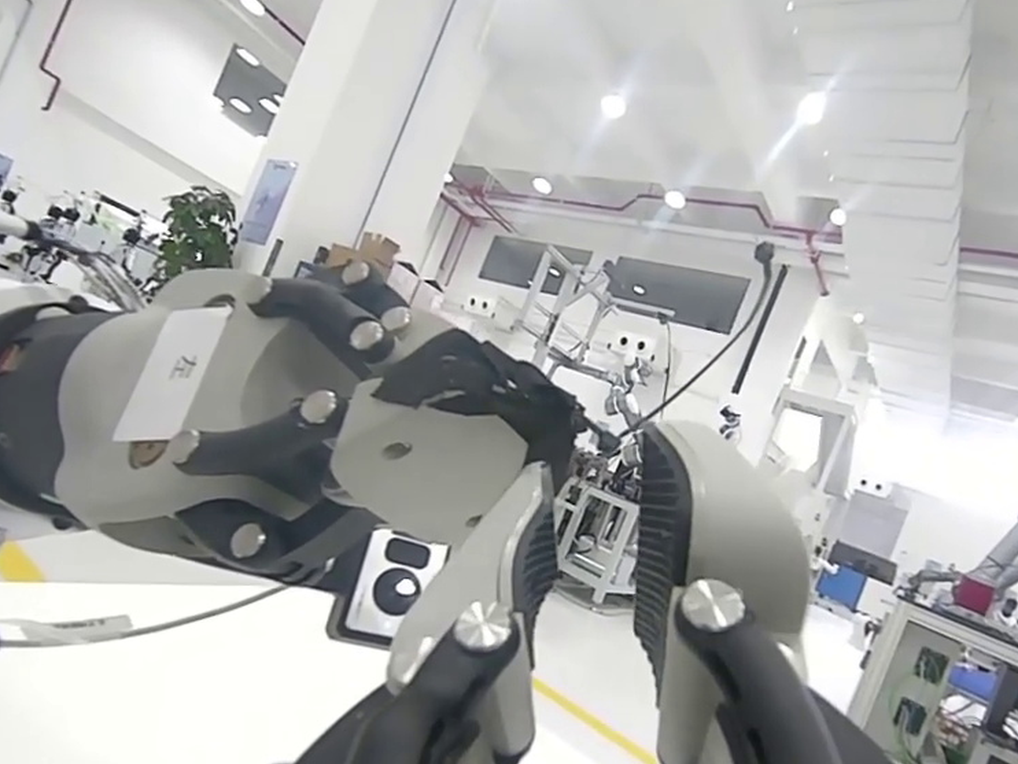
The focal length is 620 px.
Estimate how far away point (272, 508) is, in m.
0.144
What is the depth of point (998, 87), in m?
5.497
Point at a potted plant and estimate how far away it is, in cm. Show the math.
Pixel: (200, 217)
Edges: (163, 234), (232, 246)
Size in the image = √((232 − 163)² + (246 − 234)²) = 70 px
Real size ≈ 57.3 cm
Distance = focal length × real size ÷ size in the image = 620 × 57.3 ÷ 70 = 507.5 cm
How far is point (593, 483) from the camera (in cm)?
455.8
